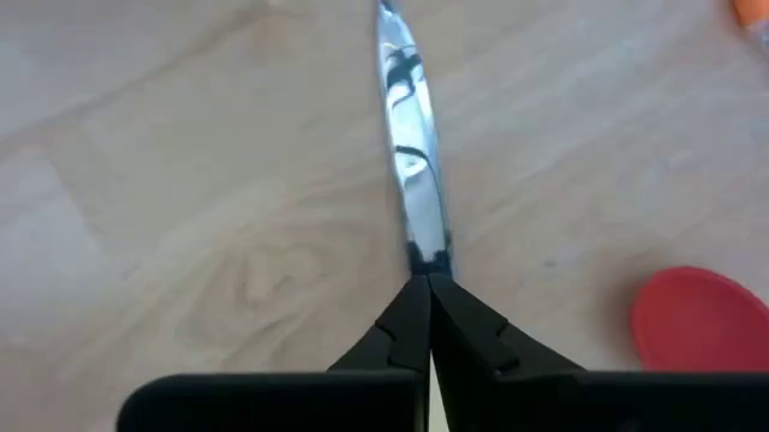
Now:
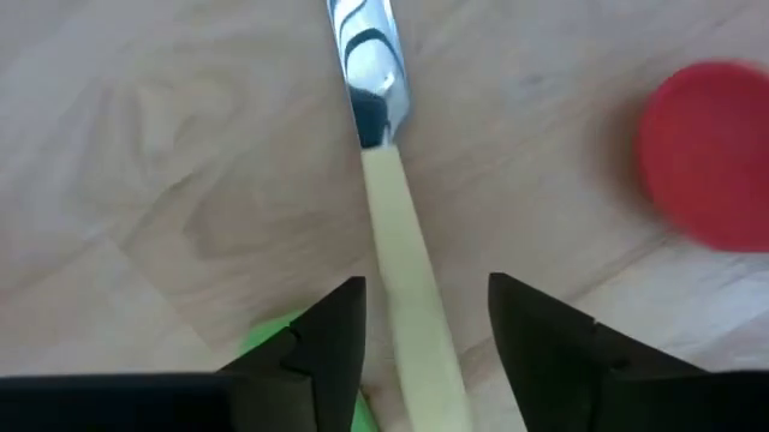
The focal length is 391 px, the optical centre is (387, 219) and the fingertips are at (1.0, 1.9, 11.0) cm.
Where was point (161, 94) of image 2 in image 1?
[267, 258]
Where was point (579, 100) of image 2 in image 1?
[585, 279]
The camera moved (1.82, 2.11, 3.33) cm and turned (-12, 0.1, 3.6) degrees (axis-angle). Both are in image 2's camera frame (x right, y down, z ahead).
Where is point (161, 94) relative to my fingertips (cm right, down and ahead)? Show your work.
In image 1: (267, 258)
Lens distortion: small
Without the rotation = (267, 258) rotated by (12, -0.1, -3.6) degrees = (266, 183)
Disparity in x = 266 - 161 = 105 px
Pixels from centre = 266 - 387 = -121 px
Depth = (focal length * move right - pixels from centre * move ahead) / disparity = (391 * 1.82 - (-121) * 3.33) / 105 = (711.62 - (-402.93)) / 105 = 1114.55 / 105 = 10.6 cm
Right of the camera = (x - centre x) * depth / focal length = (161 - 387) * 10.6 / 391 = -6.1 cm
Down from the camera = (y - centre y) * depth / focal length = (94 - 219) * 10.6 / 391 = -3.4 cm
From the fingertips = (right, down, depth) - fingertips = (-6.1, -3.4, 10.6) - (1.0, 1.9, 11.0) = (-7.1, -5.3, -0.4) cm
Would the fingertips close on that exact spot? no
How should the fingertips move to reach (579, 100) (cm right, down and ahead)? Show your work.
In image 1: (585, 279)
Lens distortion: small
Without the rotation = (585, 279) rotated by (12, -0.1, -3.6) degrees = (584, 184)
Disparity in y = 184 - 100 = 84 px
Pixels from centre = 184 - 219 = -35 px
Depth = (focal length * move down - pixels from centre * move ahead) / disparity = (391 * 2.11 - (-35) * 3.33) / 84 = (825.01 - (-116.55)) / 84 = 941.56 / 84 = 11.2 cm
Right of the camera = (x - centre x) * depth / focal length = (579 - 387) * 11.2 / 391 = 5.5 cm
Down from the camera = (y - centre y) * depth / focal length = (100 - 219) * 11.2 / 391 = -3.4 cm
From the fingertips = (right, down, depth) - fingertips = (5.5, -3.4, 11.2) - (1.0, 1.9, 11.0) = (4.5, -5.3, 0.2) cm
Would the fingertips close on that exact spot? no
